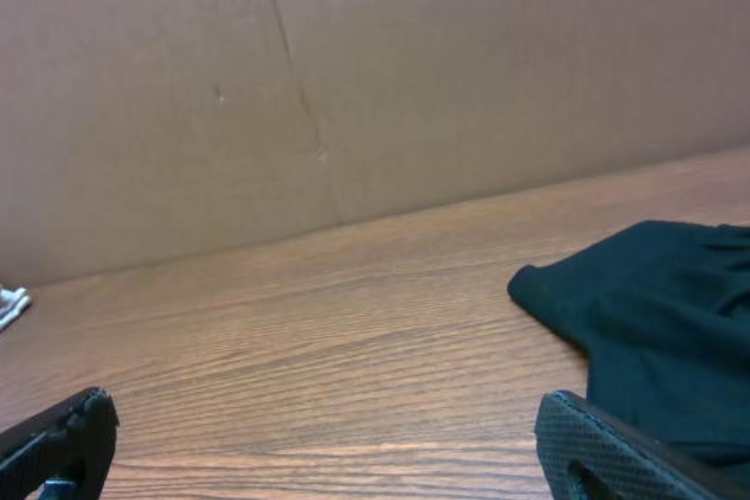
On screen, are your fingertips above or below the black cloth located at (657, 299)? Below
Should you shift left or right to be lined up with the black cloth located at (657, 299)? Right
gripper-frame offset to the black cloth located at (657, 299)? 0.241 m right, 0.098 m down and 0.211 m forward
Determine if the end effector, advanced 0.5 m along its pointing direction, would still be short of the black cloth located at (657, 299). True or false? False
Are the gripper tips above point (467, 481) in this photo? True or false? True
